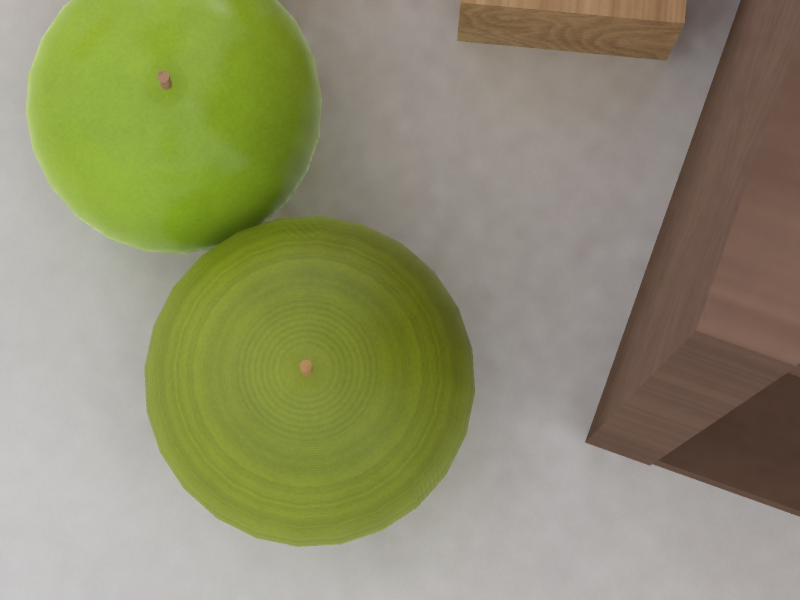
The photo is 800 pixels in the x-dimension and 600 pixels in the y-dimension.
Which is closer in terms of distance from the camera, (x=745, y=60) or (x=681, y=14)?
(x=745, y=60)

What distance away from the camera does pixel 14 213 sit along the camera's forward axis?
801mm

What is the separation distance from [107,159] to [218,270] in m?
0.034

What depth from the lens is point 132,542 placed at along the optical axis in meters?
0.794

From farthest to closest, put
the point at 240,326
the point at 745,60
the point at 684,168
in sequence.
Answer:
1. the point at 684,168
2. the point at 240,326
3. the point at 745,60

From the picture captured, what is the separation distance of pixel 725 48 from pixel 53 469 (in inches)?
7.08

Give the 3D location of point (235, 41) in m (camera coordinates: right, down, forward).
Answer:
(-0.035, -0.055, 0.749)

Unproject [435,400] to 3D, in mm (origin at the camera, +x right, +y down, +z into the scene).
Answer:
(8, 21, 742)

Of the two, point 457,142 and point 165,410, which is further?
point 457,142

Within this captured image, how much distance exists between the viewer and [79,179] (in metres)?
0.754

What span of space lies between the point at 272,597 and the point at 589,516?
0.243 ft

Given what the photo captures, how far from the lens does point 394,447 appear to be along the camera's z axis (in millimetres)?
737

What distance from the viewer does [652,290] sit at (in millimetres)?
722

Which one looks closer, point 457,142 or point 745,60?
point 745,60

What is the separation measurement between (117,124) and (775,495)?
16.9 cm

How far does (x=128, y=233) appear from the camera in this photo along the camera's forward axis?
761 mm

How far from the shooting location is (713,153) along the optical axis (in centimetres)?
66.5

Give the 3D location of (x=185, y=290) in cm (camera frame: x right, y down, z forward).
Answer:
(-4.6, -0.2, 75.0)

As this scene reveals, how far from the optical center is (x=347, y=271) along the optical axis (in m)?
0.740

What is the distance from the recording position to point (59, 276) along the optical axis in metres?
0.800

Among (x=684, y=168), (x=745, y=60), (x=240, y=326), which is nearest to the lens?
(x=745, y=60)

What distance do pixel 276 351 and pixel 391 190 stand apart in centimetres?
8.2

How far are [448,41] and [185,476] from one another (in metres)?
0.126
